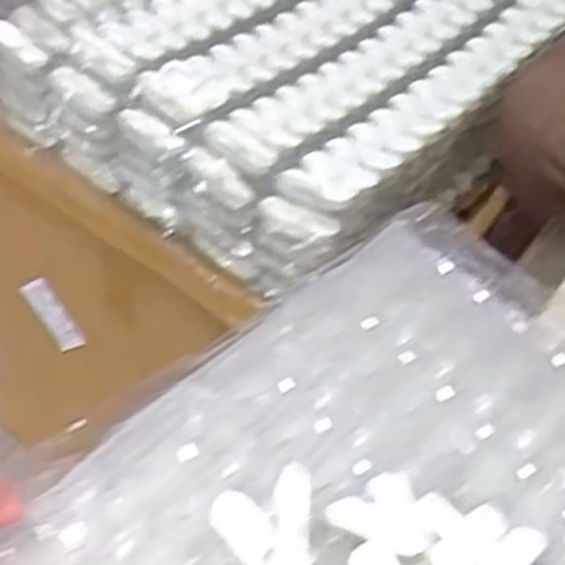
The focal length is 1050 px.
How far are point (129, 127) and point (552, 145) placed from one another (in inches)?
13.41

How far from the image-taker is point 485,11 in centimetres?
103.9

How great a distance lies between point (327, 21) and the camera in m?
1.010

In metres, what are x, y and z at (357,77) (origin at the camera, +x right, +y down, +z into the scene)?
(0.067, -0.184, 0.942)

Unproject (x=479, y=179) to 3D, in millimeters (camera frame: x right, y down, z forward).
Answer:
(180, -94, 964)

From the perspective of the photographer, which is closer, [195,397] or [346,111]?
[195,397]

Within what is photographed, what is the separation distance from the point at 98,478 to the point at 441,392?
0.214m

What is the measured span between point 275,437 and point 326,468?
32 millimetres

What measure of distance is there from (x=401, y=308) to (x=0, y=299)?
87.4cm

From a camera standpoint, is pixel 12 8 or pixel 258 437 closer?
pixel 258 437

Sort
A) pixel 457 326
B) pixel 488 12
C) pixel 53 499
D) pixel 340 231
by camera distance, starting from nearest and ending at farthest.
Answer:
pixel 53 499, pixel 457 326, pixel 340 231, pixel 488 12

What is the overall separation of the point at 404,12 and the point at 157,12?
0.820 ft

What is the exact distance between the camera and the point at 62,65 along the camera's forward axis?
90.1cm

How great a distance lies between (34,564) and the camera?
0.486 metres

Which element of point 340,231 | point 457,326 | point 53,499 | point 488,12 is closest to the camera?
point 53,499

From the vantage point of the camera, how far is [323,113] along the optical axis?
0.881 metres

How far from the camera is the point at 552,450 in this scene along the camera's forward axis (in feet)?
2.023

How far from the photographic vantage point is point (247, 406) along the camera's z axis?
1.906 feet

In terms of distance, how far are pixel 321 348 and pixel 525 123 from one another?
1.065 feet

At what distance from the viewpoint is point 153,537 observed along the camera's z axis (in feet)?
1.682

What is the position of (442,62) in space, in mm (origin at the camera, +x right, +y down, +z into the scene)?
(148, -203, 971)

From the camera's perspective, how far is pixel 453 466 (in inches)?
23.53
